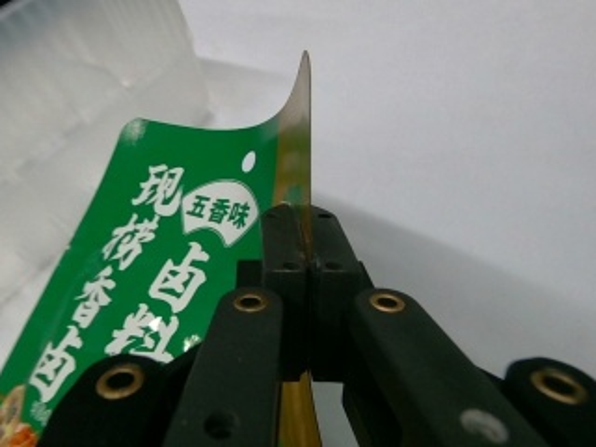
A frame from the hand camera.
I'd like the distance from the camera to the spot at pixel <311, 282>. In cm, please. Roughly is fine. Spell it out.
eight centimetres
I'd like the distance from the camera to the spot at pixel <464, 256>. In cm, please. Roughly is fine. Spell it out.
seventeen centimetres
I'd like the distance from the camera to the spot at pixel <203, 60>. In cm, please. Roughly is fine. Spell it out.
thirty-four centimetres
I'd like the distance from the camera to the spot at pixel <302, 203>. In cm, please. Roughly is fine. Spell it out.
eleven centimetres
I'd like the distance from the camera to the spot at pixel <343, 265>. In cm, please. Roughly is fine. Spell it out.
eight centimetres
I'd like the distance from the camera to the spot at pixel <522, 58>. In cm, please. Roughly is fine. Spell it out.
twenty-five centimetres
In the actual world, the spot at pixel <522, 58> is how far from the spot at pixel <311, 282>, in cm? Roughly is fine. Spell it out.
twenty-four centimetres
